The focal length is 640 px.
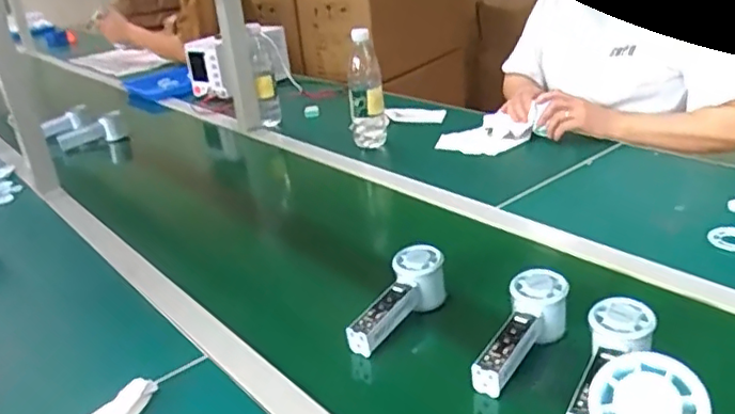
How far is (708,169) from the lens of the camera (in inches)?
39.22

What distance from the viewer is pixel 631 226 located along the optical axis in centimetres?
88.5

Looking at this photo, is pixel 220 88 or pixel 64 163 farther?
pixel 220 88

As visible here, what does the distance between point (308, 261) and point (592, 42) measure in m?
0.876

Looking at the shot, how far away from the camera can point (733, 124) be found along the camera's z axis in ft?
3.595

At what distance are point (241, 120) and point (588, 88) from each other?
752 mm

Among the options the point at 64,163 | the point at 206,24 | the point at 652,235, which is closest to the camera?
the point at 652,235

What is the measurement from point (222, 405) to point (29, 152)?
84.4 centimetres

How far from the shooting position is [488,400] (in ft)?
2.031

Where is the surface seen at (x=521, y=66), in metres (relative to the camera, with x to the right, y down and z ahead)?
(0.351, -0.320, 1.467)

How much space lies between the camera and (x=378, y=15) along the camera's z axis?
8.596ft

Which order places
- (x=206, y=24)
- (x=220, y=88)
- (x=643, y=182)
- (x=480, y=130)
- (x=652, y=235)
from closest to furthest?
1. (x=652, y=235)
2. (x=643, y=182)
3. (x=480, y=130)
4. (x=220, y=88)
5. (x=206, y=24)

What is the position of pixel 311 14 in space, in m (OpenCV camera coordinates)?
(-0.230, -0.792, 2.650)

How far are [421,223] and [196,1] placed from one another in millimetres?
1380

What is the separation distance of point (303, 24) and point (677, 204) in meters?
2.042

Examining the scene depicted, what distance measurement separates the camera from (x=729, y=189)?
940mm

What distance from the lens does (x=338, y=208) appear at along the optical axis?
160.9 cm

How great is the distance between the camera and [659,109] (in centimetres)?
120.4

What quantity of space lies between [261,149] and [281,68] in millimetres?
412

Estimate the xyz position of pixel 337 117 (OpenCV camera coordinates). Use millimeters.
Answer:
(-72, -210, 1515)

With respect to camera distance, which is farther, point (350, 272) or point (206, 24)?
point (206, 24)

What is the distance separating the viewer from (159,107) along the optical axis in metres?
1.992

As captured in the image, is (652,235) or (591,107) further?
(591,107)
